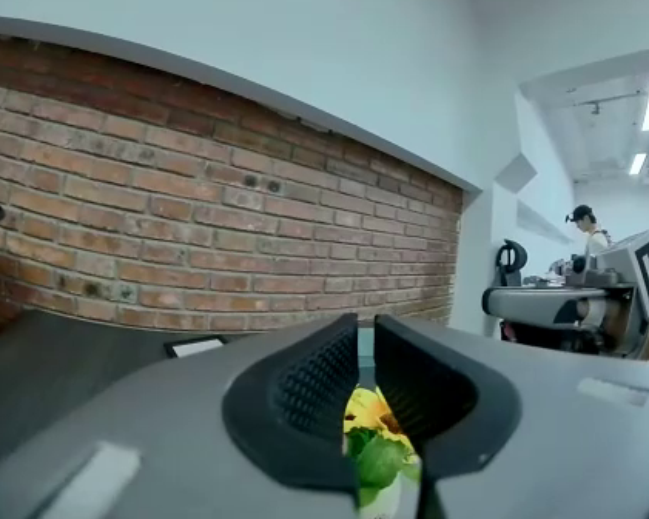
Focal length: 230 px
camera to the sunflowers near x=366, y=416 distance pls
21.0 cm
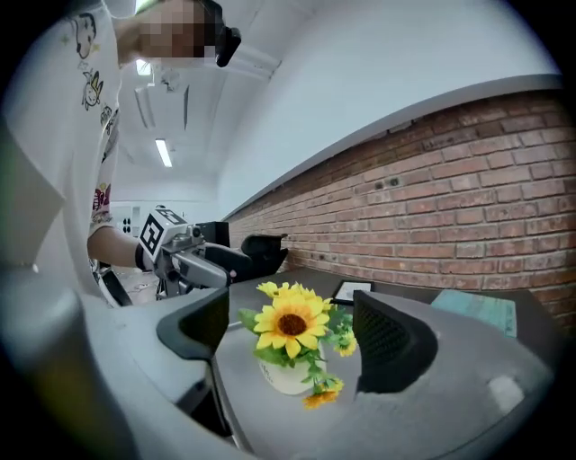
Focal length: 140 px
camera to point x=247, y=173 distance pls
151.5 cm
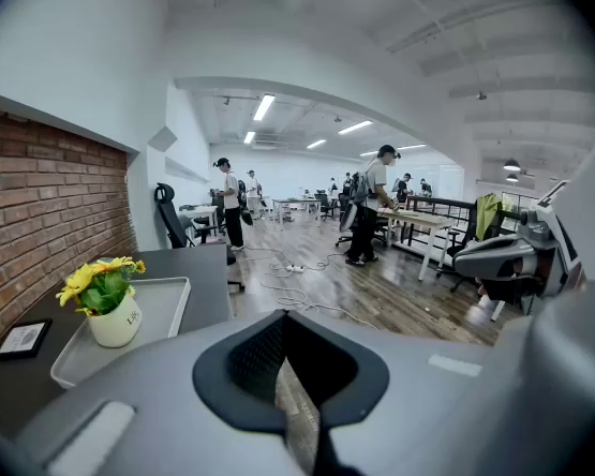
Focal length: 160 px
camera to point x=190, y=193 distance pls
268.9 cm
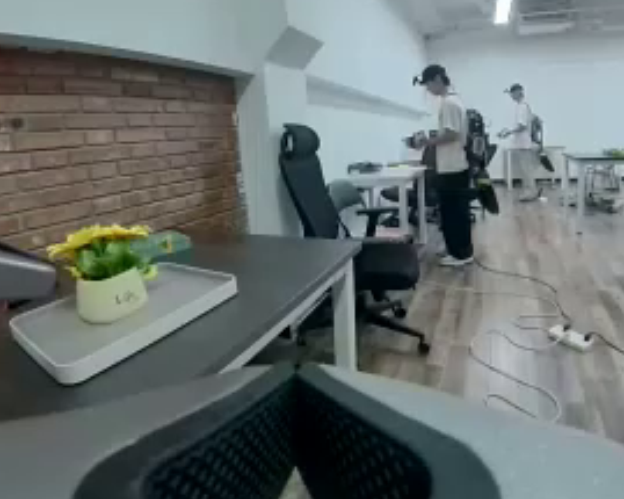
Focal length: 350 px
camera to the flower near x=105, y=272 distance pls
56.5 cm
